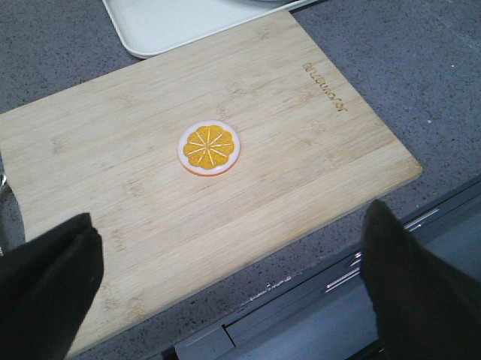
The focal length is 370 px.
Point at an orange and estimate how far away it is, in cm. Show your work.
Location: (209, 146)
Opposite edges: (178, 147), (239, 147)
Apparent size = 239 − 178 = 61 px
Actual size ≈ 5.5 cm
Distance = focal length × actual size ÷ apparent size = 370 × 5.5 ÷ 61 = 33.4 cm
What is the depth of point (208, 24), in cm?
43.5
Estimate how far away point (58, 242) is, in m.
0.08
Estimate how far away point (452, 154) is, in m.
0.34
